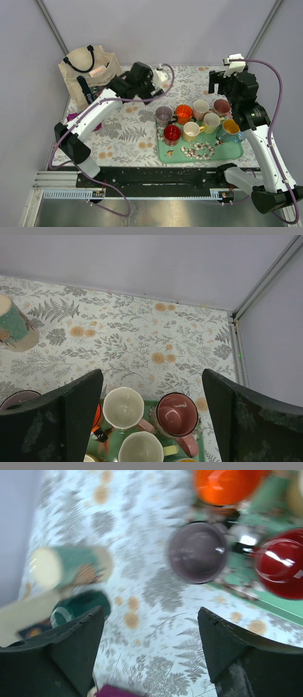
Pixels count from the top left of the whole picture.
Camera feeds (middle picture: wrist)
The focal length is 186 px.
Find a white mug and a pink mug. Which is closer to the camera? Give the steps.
White mug: pixel (122, 408), depth: about 42.4 cm
Pink mug: pixel (175, 413), depth: about 47.9 cm
Comparison: 42.4 < 47.9
Closer: white mug
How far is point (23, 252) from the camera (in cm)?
56.4
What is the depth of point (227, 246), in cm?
49.6
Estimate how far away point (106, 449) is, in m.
0.427
